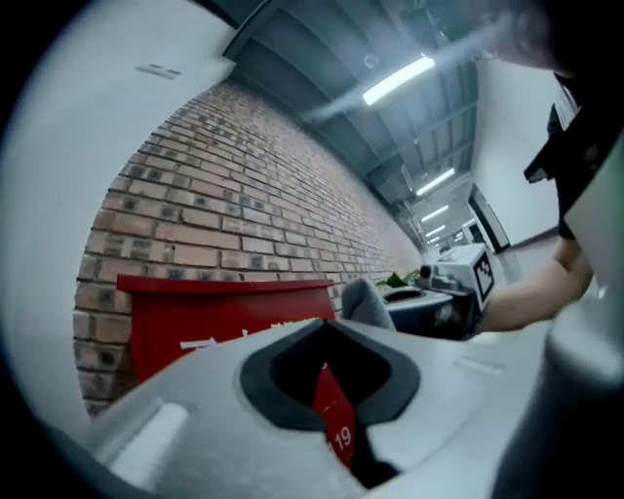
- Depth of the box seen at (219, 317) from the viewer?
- 0.153 metres
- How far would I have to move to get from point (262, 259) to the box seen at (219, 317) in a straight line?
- 0.318 metres
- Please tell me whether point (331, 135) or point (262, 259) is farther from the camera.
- point (331, 135)
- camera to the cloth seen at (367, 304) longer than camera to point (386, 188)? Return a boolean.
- false
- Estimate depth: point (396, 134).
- 2.038 metres
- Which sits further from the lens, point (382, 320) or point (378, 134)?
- point (378, 134)
